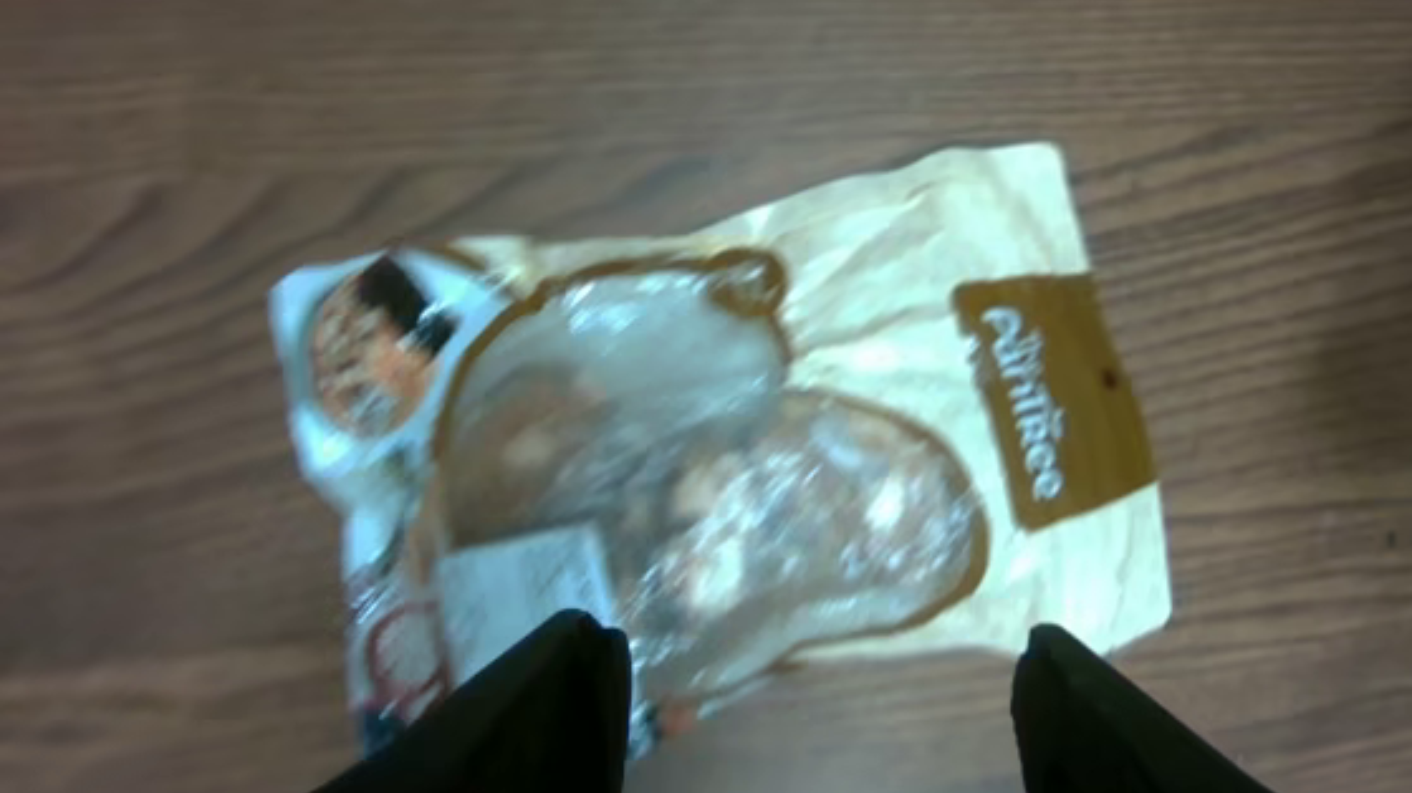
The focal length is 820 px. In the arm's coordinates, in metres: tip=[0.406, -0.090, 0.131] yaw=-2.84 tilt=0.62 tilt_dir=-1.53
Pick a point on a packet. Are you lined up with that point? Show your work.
Packet: at (761, 433)
Spot straight below the gripper: (716, 553)
Gap right in the image: about 0.013 m
Gap up in the image: about 0.034 m
Image right, in the arm's axes = (cos(yaw), sin(yaw)) = (cos(-2.84), sin(-2.84)) = (-0.955, -0.297)
Image up, in the arm's axes = (-sin(yaw), cos(yaw)) = (0.297, -0.955)
Move = gap right * image right + gap up * image up = 0.013 * (-0.955, -0.297) + 0.034 * (0.297, -0.955) = (-0.002, -0.036) m
New position = tip + move = (0.406, -0.090) + (-0.002, -0.036) = (0.404, -0.126) m
Distance to move = sqrt((-0.002)^2 + (-0.036)^2) = 0.036 m
Lined up (within 0.02 m)? 0.036 >= 0.02, so no
